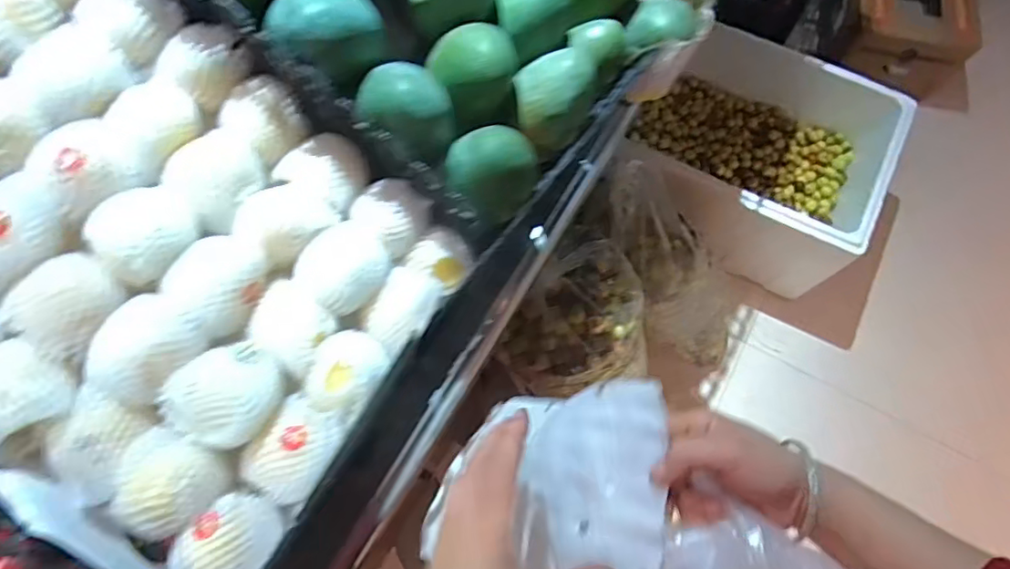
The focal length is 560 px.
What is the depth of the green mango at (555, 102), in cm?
56.1
